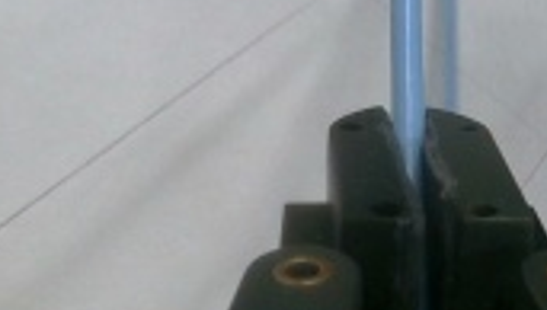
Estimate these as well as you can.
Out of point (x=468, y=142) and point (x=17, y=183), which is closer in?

point (x=468, y=142)

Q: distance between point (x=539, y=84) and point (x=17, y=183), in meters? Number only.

0.172

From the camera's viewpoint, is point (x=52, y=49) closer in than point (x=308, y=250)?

no

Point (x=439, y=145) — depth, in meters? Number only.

0.107

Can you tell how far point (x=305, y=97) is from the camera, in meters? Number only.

0.213

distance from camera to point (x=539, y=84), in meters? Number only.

0.242

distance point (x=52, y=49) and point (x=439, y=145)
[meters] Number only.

0.130

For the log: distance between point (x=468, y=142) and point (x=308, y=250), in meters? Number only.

0.038

